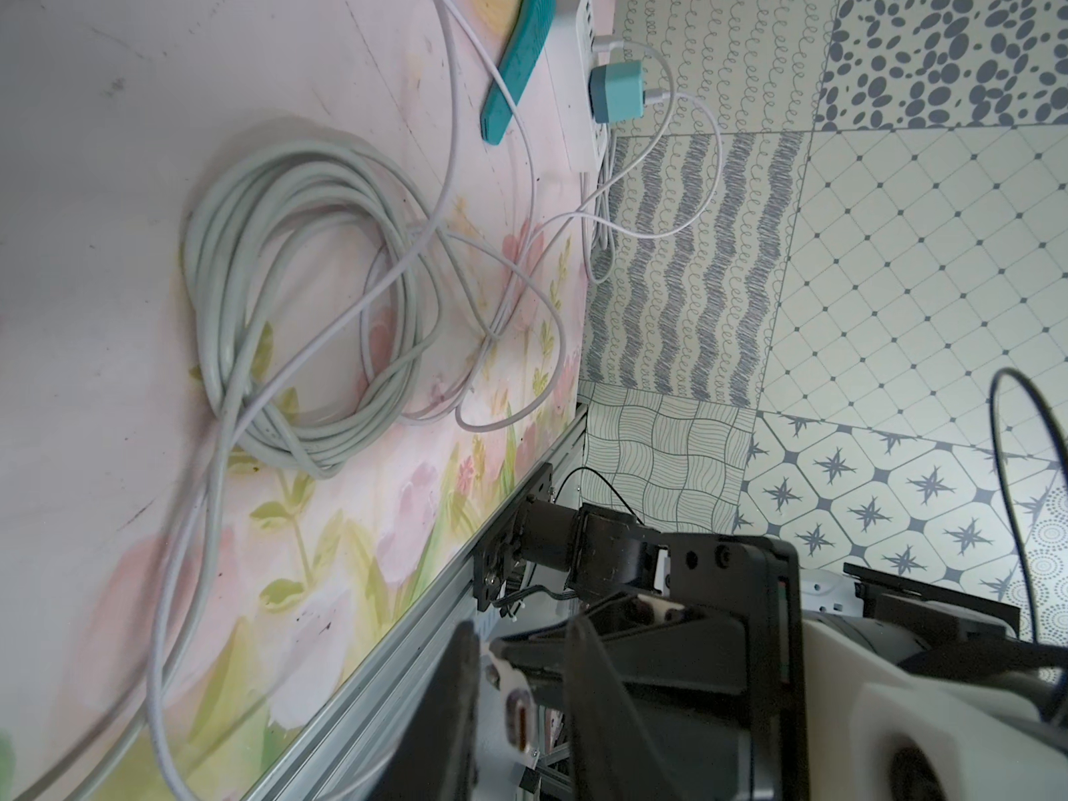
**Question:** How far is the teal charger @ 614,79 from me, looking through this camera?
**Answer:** 402 millimeters from the camera.

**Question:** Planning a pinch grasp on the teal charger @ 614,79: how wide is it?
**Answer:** About 47 millimeters.

